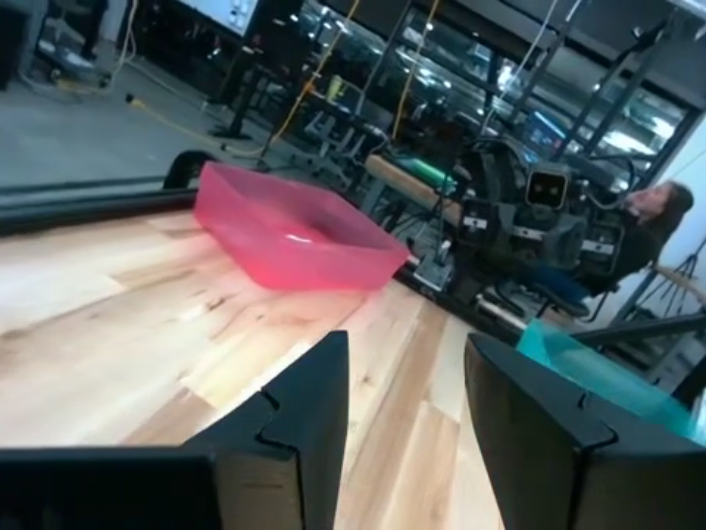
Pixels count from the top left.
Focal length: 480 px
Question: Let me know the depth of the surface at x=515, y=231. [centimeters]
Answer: Somewhere near 55.2 cm.

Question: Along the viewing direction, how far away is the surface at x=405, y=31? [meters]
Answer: Close to 4.144 m.

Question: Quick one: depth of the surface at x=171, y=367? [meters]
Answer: 0.341 m or so.

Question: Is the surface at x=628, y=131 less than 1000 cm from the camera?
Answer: Yes.

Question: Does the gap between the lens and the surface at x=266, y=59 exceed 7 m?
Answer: No.

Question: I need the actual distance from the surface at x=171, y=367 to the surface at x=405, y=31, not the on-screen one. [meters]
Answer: It comes to 4.385 m.

